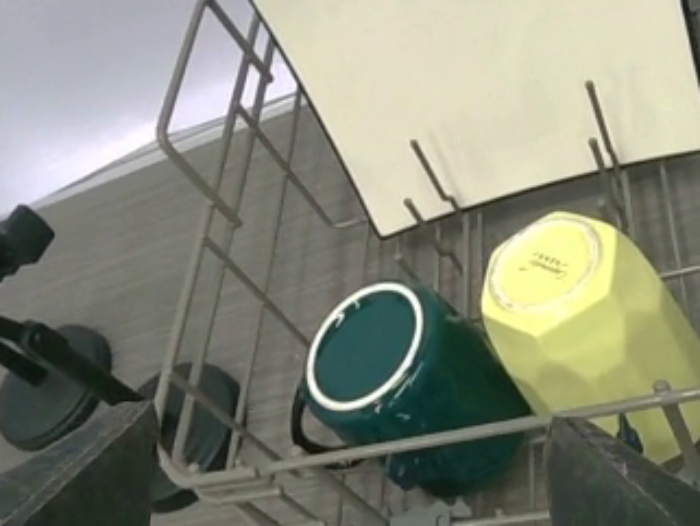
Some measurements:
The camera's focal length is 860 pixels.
If I drew a straight line from the point at (44, 439) to the point at (49, 70), how long would it be in cm?
34.8 cm
What is the depth value of the point at (452, 142) in cm?
51.6 cm
Which is the far one, the point at (371, 40) or the point at (587, 483)?
The point at (371, 40)
Now determine: the point at (44, 439) or the point at (511, 145), which is farther from the camera?
The point at (44, 439)
Calculate the distance from the point at (452, 142) to the point at (554, 225). (in cm)
16.6 cm
